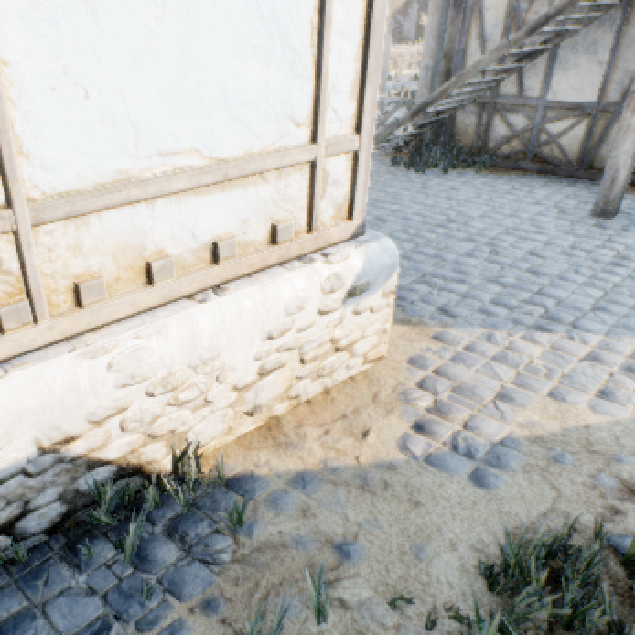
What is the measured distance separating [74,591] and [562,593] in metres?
2.38

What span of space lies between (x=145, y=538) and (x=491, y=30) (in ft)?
32.8

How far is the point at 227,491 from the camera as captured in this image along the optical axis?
3371 millimetres

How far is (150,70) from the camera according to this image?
2.85m

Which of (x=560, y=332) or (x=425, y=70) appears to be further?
(x=425, y=70)

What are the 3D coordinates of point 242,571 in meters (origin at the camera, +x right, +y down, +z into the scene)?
(-0.39, 1.30, 2.86)

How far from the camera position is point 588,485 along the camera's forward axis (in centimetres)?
371

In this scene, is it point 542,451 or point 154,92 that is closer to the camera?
point 154,92

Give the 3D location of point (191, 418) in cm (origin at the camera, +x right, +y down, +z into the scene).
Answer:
(-78, 62, 345)

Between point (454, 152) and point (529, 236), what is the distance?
3.91 meters

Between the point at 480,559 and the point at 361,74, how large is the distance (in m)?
2.96

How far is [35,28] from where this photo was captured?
239cm

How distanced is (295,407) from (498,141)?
8.14m

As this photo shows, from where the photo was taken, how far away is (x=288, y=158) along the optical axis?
3698 mm

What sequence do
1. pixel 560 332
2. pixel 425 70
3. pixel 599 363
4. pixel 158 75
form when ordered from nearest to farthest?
pixel 158 75 < pixel 599 363 < pixel 560 332 < pixel 425 70

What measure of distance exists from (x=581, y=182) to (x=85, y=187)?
29.8 ft

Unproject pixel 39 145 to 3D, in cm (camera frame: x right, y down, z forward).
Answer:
(-125, -77, 253)

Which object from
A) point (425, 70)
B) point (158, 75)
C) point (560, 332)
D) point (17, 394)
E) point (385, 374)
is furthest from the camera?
point (425, 70)

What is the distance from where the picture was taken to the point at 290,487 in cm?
345

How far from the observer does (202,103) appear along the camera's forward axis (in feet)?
10.3

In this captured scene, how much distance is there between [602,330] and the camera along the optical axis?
5.58 m

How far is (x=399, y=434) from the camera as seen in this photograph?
13.2 feet

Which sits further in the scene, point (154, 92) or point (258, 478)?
point (258, 478)
